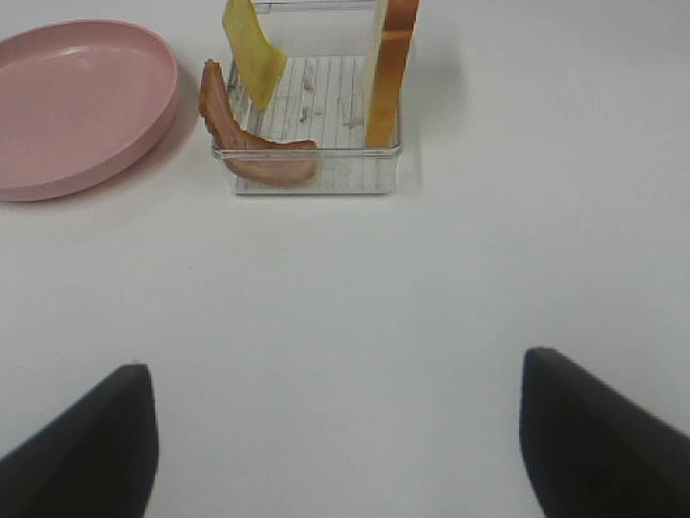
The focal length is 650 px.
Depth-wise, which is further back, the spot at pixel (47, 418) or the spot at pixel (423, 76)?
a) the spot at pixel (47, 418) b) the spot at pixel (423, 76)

b

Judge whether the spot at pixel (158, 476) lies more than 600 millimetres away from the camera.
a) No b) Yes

a

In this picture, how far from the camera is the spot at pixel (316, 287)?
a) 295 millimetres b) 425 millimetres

b

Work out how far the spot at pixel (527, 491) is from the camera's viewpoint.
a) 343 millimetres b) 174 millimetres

a

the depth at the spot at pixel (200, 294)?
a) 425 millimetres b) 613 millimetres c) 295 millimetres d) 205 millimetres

a

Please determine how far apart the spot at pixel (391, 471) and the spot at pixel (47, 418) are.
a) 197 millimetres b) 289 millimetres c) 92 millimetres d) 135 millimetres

a

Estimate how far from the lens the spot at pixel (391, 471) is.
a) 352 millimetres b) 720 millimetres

a

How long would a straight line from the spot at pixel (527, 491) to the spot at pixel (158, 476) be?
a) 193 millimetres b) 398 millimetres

a

